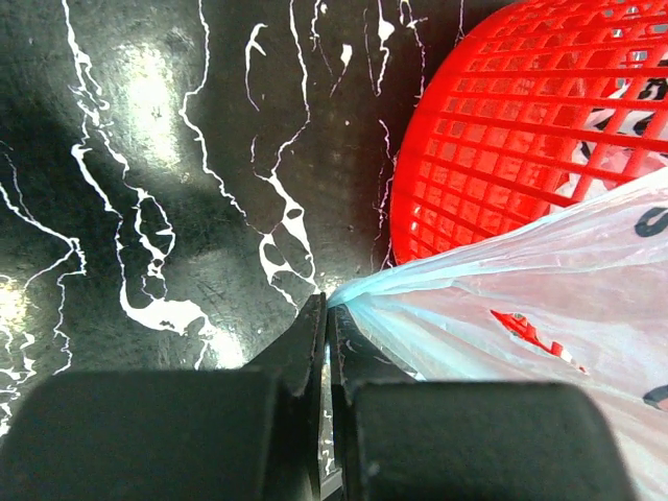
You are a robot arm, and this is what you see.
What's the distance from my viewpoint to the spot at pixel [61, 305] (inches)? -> Approximately 5.2 in.
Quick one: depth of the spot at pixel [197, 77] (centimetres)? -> Approximately 12.9 cm.
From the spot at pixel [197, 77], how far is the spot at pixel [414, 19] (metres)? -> Approximately 0.097 m.
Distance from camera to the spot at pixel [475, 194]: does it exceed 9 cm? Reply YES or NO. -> YES.
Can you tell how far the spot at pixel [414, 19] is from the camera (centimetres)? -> Approximately 16.9 cm.
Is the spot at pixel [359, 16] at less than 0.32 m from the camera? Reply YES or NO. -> YES.
